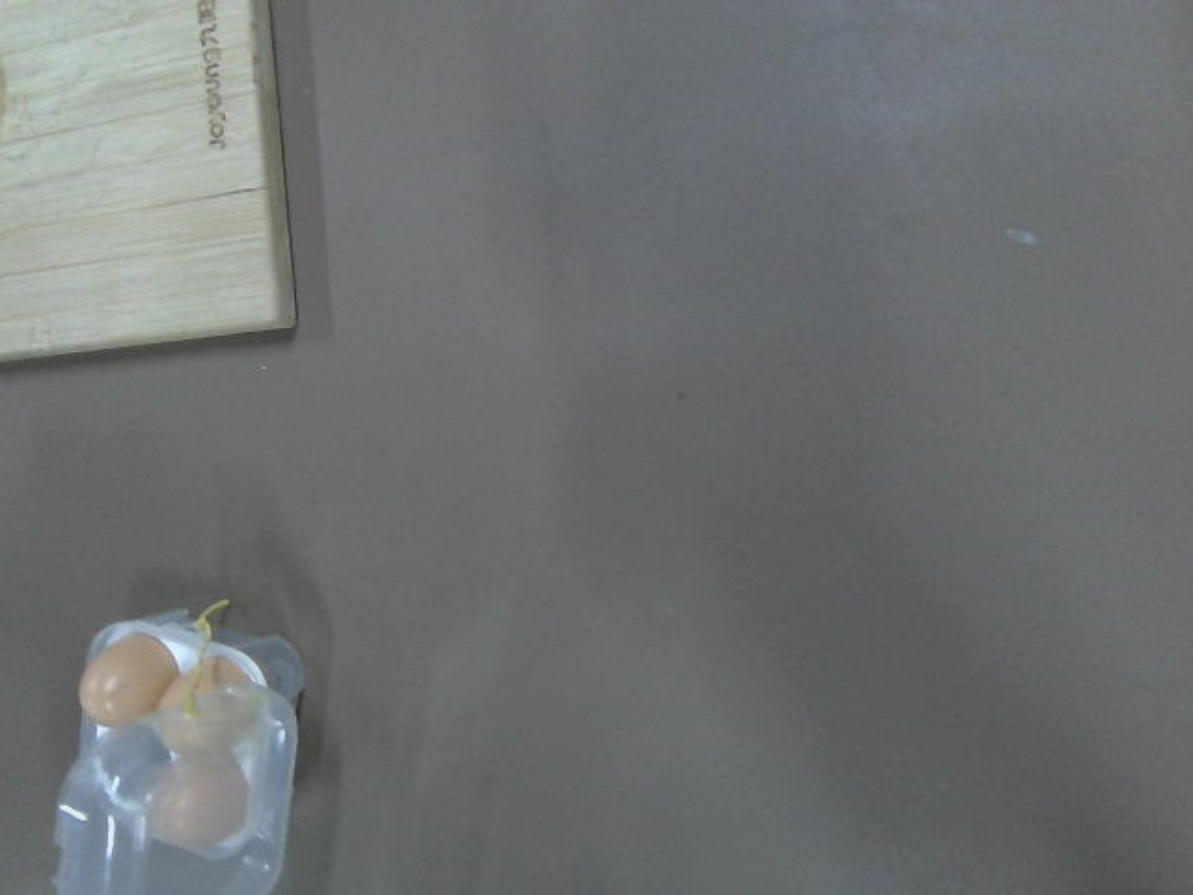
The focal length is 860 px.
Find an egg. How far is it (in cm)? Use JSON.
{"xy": [125, 679], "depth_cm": 40.0}
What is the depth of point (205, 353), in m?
0.438
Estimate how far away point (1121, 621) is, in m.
0.325
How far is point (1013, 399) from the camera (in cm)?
33.1
